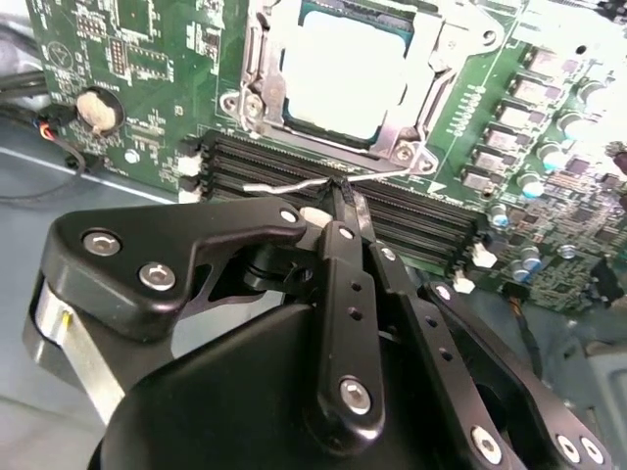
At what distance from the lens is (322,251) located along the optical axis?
0.110m

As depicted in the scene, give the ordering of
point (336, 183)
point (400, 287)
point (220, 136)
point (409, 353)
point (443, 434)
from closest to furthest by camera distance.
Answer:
point (443, 434), point (409, 353), point (400, 287), point (336, 183), point (220, 136)

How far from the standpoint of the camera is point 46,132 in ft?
0.616

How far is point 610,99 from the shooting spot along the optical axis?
0.139m

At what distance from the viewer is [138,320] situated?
0.068 metres

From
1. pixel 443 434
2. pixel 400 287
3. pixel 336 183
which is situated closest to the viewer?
pixel 443 434

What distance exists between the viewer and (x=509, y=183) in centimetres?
17.6

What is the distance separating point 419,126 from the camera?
163 mm

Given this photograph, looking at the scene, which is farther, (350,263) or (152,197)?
(152,197)

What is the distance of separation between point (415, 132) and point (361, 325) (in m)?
0.109

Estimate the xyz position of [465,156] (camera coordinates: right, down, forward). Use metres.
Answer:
(0.069, -0.034, 0.173)

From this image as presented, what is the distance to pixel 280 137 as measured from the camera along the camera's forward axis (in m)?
0.184

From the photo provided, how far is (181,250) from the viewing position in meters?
0.082

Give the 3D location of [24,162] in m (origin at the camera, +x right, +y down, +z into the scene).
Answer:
(-0.162, -0.039, 0.217)

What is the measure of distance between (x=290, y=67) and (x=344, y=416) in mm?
136

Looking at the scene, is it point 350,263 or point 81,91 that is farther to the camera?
point 81,91

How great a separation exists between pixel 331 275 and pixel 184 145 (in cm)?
11.7

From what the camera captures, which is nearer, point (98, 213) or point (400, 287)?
point (98, 213)

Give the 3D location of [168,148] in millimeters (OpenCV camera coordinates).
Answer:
(-76, -44, 204)

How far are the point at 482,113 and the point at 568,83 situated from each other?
0.031m

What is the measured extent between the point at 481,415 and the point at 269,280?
0.064m

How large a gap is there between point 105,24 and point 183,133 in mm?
56

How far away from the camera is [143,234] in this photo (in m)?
0.081
